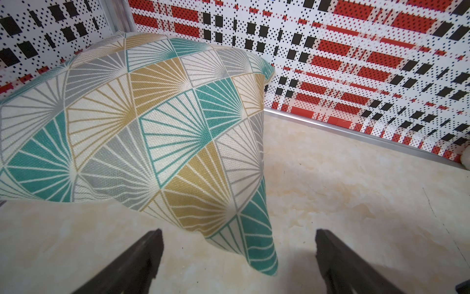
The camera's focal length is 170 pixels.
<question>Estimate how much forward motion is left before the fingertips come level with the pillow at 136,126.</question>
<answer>approx. 4.0 inches</answer>
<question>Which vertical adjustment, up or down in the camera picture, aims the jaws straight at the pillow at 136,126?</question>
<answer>up</answer>
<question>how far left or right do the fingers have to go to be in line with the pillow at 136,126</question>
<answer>4.2 inches to the left</answer>
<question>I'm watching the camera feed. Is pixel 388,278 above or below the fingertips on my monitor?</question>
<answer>below</answer>
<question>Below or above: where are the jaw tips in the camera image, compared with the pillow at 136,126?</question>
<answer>below</answer>
